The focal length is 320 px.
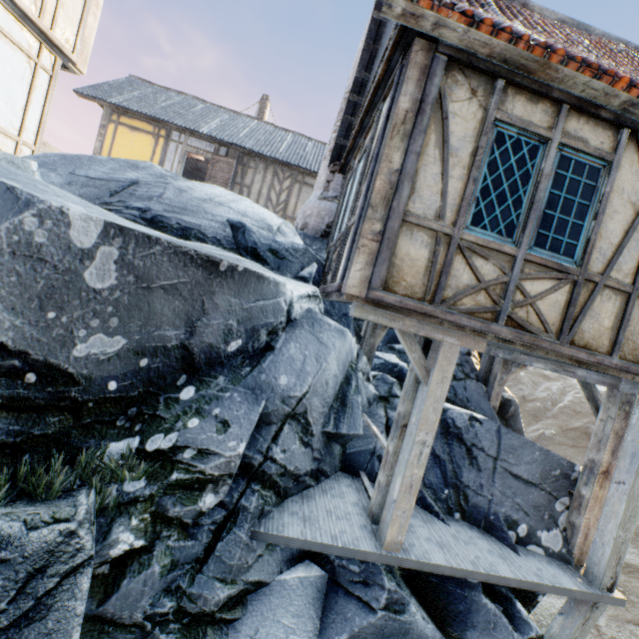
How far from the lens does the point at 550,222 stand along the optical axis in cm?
392

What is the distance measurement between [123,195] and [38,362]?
338 cm

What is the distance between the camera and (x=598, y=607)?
4543 mm

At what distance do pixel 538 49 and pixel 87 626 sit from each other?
23.1 ft

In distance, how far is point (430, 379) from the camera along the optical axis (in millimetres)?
4066

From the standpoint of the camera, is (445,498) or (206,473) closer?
(206,473)

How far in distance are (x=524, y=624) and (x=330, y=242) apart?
6631 mm

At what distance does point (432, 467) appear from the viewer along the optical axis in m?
5.86

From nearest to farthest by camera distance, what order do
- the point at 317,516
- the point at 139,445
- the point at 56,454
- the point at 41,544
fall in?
the point at 41,544 → the point at 56,454 → the point at 139,445 → the point at 317,516

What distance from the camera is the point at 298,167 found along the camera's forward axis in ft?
48.3

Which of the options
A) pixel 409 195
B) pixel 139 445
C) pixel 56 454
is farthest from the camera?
pixel 409 195

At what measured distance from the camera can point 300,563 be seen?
4965mm

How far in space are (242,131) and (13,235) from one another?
16.2 metres

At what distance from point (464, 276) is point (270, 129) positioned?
16949mm

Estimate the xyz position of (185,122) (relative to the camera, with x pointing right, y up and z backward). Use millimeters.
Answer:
(-6019, 8838, -14320)

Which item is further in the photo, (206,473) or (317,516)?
(317,516)

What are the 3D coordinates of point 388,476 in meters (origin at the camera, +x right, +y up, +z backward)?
(0.99, -2.25, -4.58)

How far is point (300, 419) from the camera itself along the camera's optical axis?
4.43 m

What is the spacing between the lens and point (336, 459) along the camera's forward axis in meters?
5.71

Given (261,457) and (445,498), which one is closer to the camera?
(261,457)

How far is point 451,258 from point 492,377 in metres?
5.25

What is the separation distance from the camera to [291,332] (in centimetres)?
467

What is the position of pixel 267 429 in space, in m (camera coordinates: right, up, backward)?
(-0.65, -1.37, -3.98)
